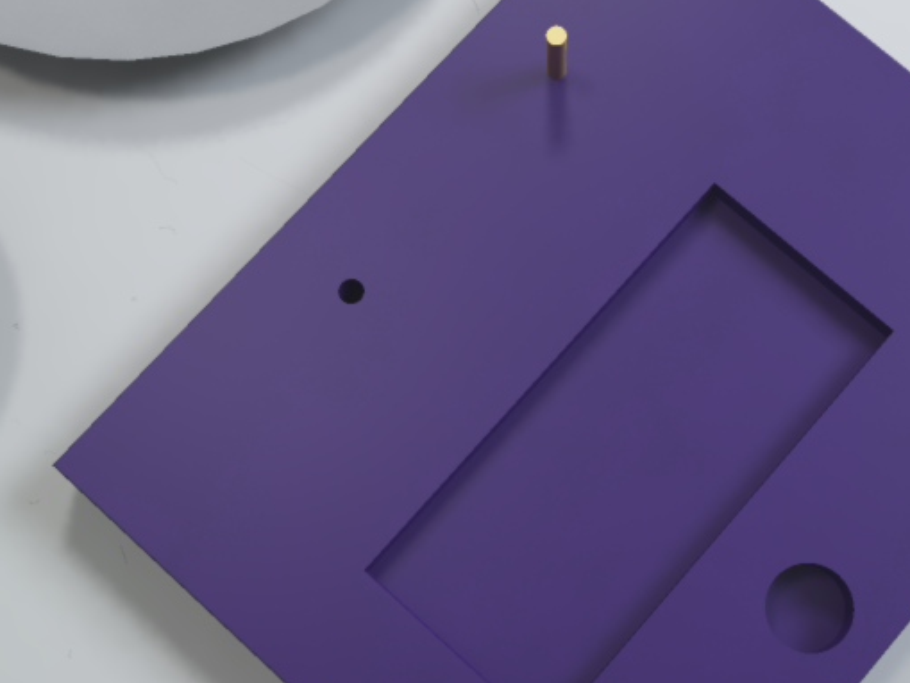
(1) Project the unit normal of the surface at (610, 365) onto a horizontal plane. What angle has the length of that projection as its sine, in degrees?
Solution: 0
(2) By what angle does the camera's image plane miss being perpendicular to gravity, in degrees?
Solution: 14
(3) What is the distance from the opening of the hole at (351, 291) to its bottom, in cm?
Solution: 1
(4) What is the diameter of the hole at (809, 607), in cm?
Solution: 2
